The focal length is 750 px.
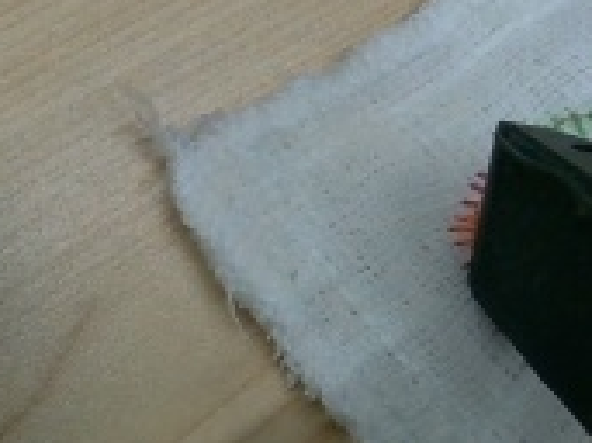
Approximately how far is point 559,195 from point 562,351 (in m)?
0.02

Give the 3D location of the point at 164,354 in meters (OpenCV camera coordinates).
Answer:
(-0.017, 0.018, 0.098)

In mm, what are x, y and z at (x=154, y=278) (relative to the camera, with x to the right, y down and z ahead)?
(-20, 8, 102)

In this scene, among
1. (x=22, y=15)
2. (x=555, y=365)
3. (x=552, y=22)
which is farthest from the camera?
(x=552, y=22)

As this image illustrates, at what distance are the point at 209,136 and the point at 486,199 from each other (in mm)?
40

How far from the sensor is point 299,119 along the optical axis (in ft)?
0.38

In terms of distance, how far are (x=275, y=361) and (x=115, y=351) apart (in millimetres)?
21

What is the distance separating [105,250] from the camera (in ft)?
0.33

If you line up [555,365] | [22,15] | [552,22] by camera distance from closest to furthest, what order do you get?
1. [555,365]
2. [22,15]
3. [552,22]

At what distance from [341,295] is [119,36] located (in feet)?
0.17

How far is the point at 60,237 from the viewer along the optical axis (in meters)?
0.10

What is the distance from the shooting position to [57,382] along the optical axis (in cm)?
9.4

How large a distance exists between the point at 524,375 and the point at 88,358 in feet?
0.19

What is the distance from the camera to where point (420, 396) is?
0.343ft

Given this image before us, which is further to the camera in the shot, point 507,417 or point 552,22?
point 552,22

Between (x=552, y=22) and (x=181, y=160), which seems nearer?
(x=181, y=160)

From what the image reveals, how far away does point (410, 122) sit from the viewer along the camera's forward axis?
12.1 cm

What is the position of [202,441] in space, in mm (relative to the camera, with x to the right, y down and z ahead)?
(-12, 28, 95)

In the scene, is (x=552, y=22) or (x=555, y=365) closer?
(x=555, y=365)

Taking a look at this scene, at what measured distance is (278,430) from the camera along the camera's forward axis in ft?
0.32

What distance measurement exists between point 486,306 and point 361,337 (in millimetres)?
17

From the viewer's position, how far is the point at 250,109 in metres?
0.12

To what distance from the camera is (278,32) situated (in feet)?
0.40
